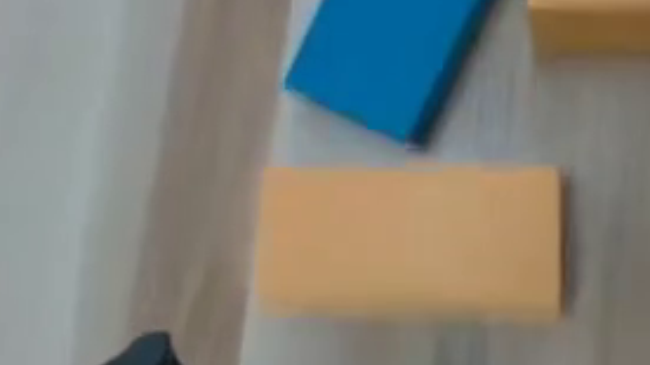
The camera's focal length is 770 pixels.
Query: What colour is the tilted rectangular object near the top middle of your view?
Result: Blue
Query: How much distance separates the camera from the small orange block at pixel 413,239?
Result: 13.6cm
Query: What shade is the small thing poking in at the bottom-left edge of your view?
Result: It is very dark, close to black.
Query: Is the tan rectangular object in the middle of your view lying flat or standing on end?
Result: It is lying flat on the surface.
